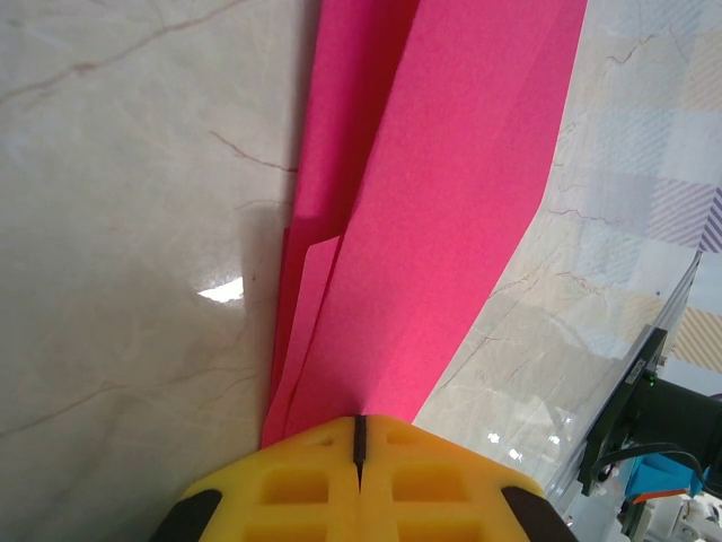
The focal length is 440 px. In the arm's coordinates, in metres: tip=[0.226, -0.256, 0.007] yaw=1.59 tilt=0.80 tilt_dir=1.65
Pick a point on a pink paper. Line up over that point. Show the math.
Pink paper: at (319, 256)
Going straight down, the gripper lands at: (349, 434)
Gap right in the picture ≈ -0.008 m
Gap up in the picture ≈ 0.044 m
Picture right, in the arm's axes = (cos(yaw), sin(yaw)) = (cos(1.59), sin(1.59)) = (-0.019, 1.000)
Picture up, in the arm's axes = (-sin(yaw), cos(yaw)) = (-1.000, -0.019)
Move = gap right × picture right + gap up × picture up = -0.008 × (-0.019, 1.000) + 0.044 × (-1.000, -0.019) = (-0.044, -0.009) m
New position = tip + move = (0.226, -0.256) + (-0.044, -0.009) = (0.182, -0.265) m
Distance to move = √((-0.044)² + (-0.009)²) = 0.045 m
Lined up already (within 0.02 m)? 0.045 ≥ 0.02, so no
